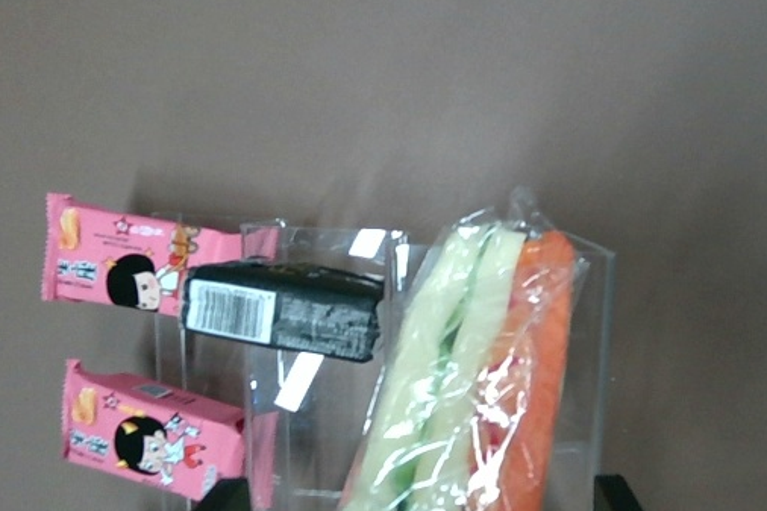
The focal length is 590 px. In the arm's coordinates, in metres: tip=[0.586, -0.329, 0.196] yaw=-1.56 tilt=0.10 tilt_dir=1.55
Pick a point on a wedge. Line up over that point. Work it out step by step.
Wedge: pixel (460, 431)
Going straight down, the gripper lands at: (427, 481)
Offset right in the picture ≈ 0.010 m
Offset up in the picture ≈ 0.016 m
Picture right, in the arm's axes = (cos(yaw), sin(yaw)) = (cos(-1.56), sin(-1.56)) = (0.011, -1.000)
Picture up, in the arm's axes = (-sin(yaw), cos(yaw)) = (1.000, 0.011)
Move = offset right * picture right + offset up * picture up = 0.010 * (0.011, -1.000) + 0.016 * (1.000, 0.011) = (0.016, -0.010) m
New position = tip + move = (0.586, -0.329) + (0.016, -0.010) = (0.602, -0.339) m
Length of the move = sqrt(0.016^2 + (-0.010)^2) = 0.019 m
Already lined up (within 0.02 m)? 0.019 < 0.02, so yes
